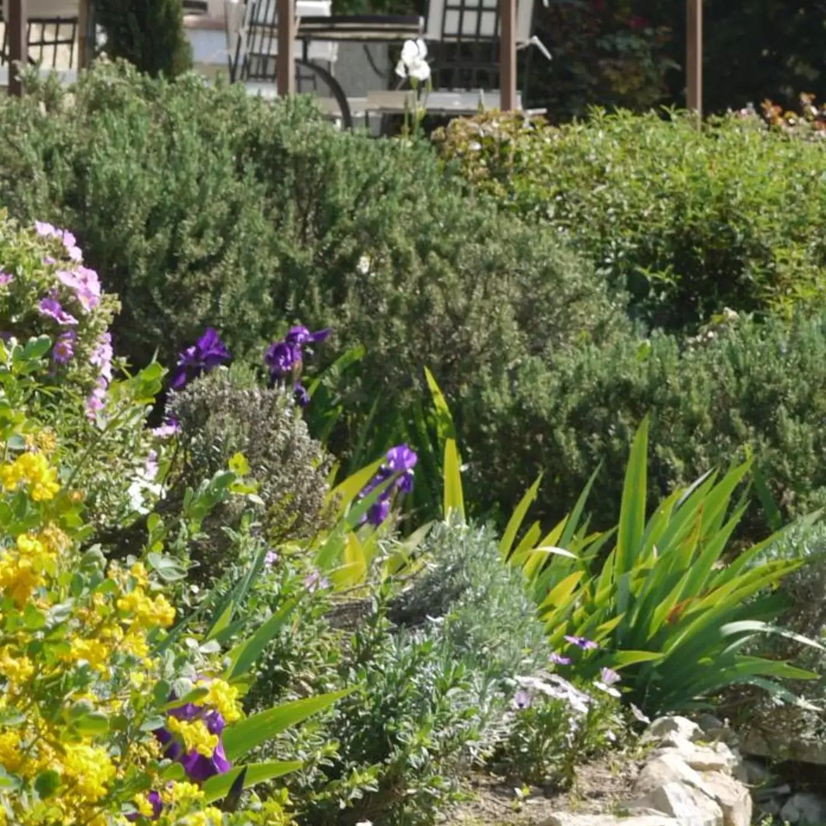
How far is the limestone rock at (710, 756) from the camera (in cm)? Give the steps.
Edges: (674, 752), (739, 759)
True span ≈ 11.6 cm
Span in the image = √((739 − 674)² + (759 − 752)²) = 65 px
Focal length ≈ 4810 px
Distance = focal length × true span ÷ span in the image = 4810 × 11.6 ÷ 65 = 858.4 cm
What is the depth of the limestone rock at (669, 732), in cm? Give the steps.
Edges: (646, 730), (700, 730)
True span ≈ 9.8 cm
Span in the image = 700 − 646 = 54 px
Distance = focal length × true span ÷ span in the image = 4810 × 9.8 ÷ 54 = 872.9 cm
